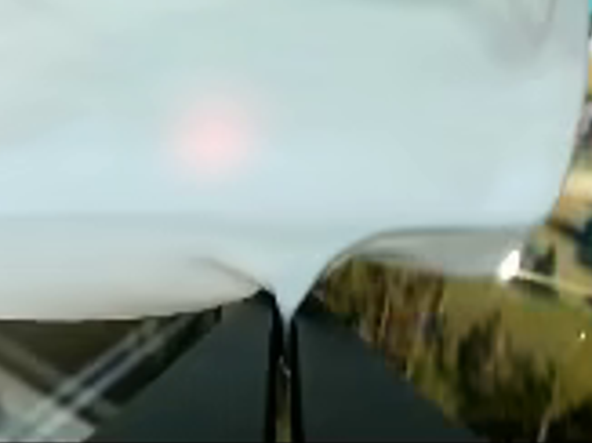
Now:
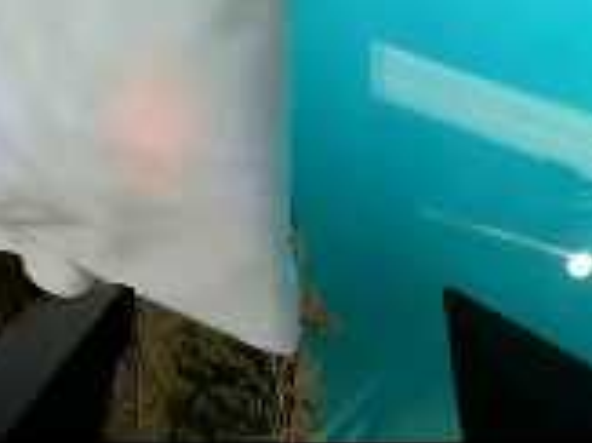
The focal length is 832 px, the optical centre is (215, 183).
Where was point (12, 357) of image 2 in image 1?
on the gripper
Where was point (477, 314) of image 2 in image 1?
on the gripper
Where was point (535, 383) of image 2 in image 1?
on the gripper
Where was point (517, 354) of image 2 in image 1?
on the gripper
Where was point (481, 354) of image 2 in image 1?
on the gripper
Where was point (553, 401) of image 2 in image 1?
on the gripper
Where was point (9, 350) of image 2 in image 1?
on the gripper
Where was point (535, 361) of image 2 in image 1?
on the gripper
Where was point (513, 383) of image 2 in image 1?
on the gripper
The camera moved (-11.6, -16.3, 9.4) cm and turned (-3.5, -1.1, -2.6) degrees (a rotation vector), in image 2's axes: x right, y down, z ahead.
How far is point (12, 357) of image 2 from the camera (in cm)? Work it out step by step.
Match in image 1: it moves with the camera, so can't triangulate
Estimated depth ~ 12.7 cm
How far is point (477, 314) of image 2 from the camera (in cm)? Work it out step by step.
Match in image 1: it moves with the camera, so can't triangulate
Estimated depth ~ 14.8 cm
